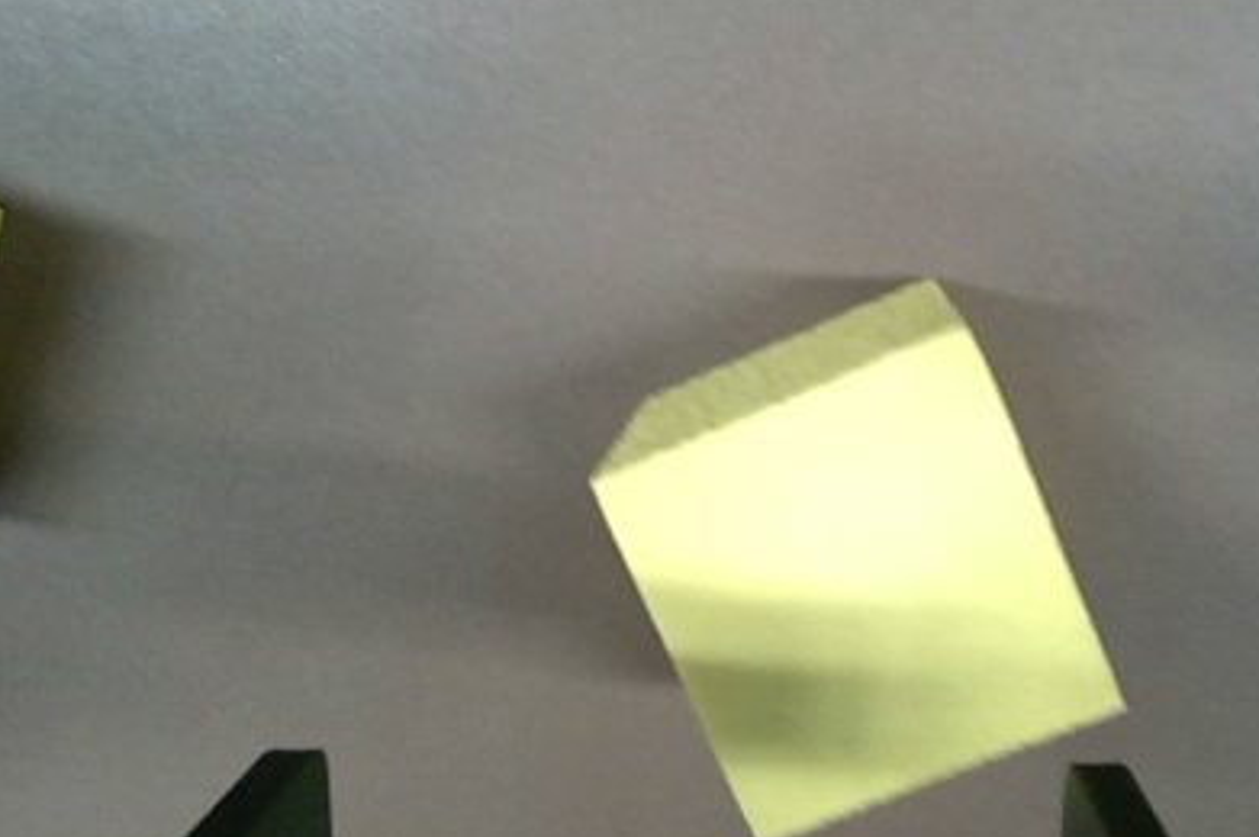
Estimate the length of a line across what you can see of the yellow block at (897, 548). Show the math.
True size ≈ 5.9 cm
Opposite edges: (668, 647), (1035, 490)
Size in the image = √((1035 − 668)² + (647 − 490)²) = 399 px
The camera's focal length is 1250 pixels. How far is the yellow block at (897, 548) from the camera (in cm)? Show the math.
Distance = focal length × true size / size in the image = 1250 × 5.9 / 399 = 18.5 cm
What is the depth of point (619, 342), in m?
0.239
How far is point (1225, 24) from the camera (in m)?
0.224
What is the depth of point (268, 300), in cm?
24.0
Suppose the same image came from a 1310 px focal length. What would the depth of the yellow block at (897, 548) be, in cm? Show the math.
Distance = focal length × true size / size in the image = 1310 × 5.9 / 399 = 19.4 cm
